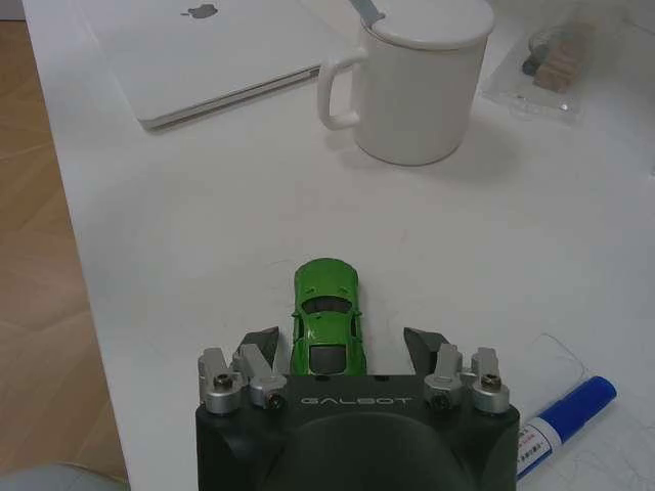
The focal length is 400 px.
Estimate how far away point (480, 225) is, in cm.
27.7
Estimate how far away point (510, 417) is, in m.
0.12
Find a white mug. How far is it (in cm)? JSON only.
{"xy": [419, 80], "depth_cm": 25.4}
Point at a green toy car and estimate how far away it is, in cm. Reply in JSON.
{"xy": [328, 317], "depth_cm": 21.1}
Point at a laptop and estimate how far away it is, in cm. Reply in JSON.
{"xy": [215, 46], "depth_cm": 39.4}
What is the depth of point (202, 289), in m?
0.25
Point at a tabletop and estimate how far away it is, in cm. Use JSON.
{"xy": [183, 215], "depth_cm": 28.4}
